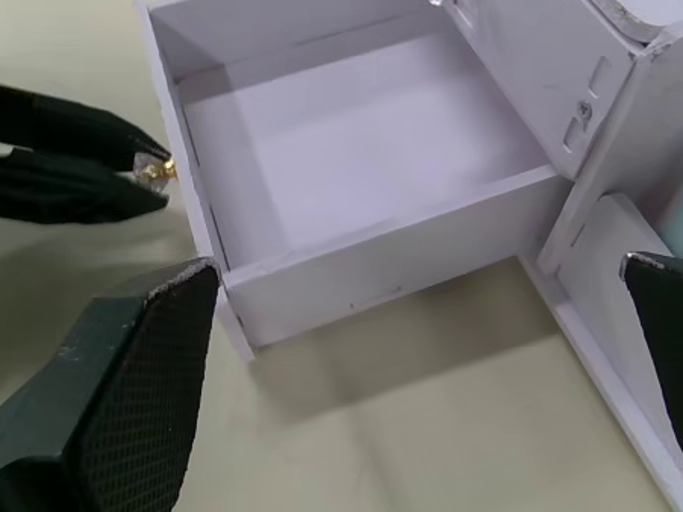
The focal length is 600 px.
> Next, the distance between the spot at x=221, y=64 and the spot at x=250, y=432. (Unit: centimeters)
16.7 cm
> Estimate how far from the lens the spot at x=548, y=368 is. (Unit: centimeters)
21.6 cm
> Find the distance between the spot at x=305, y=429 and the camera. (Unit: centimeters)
20.7 cm
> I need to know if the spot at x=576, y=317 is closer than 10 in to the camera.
yes
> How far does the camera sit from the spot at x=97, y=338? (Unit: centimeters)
6.9 cm
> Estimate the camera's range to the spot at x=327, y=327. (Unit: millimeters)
225 mm
